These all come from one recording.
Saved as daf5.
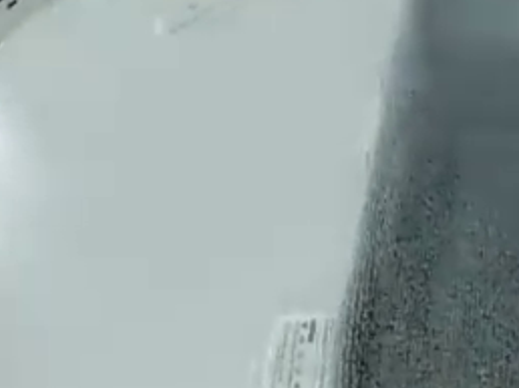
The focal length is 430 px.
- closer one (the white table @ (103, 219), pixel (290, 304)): Pixel (290, 304).
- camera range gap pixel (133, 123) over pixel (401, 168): 127 millimetres.
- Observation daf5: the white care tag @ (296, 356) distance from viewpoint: 140 millimetres.
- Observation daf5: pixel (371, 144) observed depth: 192 millimetres.
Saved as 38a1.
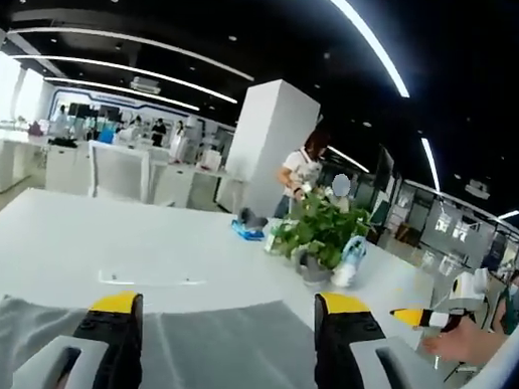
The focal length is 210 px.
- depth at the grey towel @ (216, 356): 302 millimetres.
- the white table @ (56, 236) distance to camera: 410 millimetres.
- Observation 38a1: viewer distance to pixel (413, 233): 5237 millimetres.
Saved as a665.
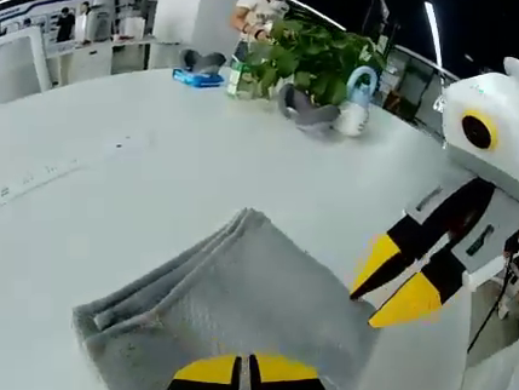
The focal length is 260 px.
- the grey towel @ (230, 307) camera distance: 168 millimetres.
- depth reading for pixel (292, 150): 489 millimetres.
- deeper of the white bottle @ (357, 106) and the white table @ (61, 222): The white bottle.
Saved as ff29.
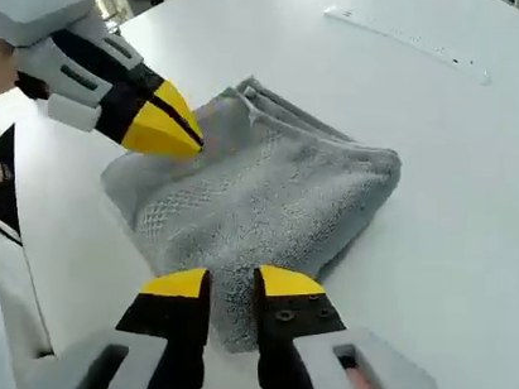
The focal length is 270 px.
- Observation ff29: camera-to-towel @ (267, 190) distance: 175 millimetres.
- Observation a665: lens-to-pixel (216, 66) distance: 742 millimetres.
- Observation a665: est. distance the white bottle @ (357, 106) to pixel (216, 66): 442 millimetres.
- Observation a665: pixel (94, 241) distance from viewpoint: 217 millimetres.
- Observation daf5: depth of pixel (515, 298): 110 millimetres.
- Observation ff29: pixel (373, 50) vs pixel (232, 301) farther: Pixel (373, 50).
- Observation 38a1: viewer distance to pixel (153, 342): 280 millimetres.
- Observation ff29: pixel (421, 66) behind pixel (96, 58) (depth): 142 millimetres.
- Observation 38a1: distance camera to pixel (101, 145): 926 millimetres.
